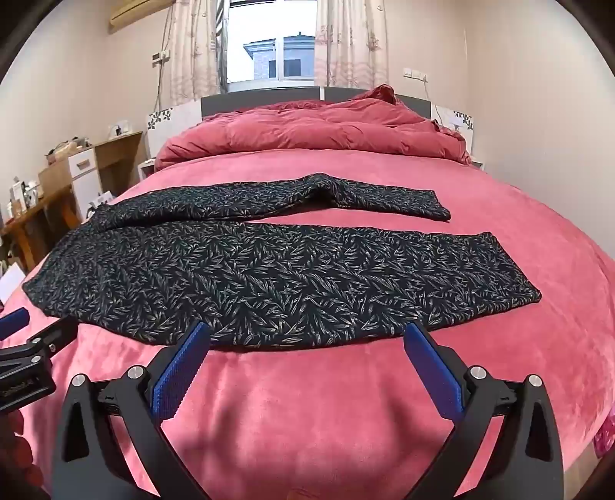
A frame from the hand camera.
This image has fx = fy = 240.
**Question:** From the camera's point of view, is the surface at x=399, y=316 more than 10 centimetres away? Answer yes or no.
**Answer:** yes

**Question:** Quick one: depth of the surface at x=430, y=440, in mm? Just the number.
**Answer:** 112

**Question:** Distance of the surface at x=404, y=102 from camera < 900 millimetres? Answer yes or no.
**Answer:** no

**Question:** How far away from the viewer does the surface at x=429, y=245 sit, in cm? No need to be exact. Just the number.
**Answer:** 30

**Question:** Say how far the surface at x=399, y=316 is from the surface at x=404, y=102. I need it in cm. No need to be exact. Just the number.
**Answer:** 199

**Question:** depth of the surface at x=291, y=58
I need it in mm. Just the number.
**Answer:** 1431

